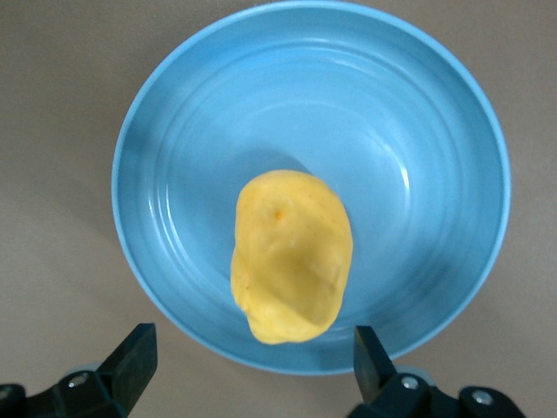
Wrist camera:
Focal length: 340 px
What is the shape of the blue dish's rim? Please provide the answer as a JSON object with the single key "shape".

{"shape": "circular"}

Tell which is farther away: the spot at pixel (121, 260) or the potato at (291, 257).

The spot at pixel (121, 260)

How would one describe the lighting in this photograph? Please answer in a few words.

Soft, with mild reflections and shadows.

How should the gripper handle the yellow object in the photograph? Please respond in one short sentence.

It should grasp the object gently across its narrower sides, as it may be soft.

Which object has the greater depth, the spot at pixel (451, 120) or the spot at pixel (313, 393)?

The spot at pixel (313, 393)

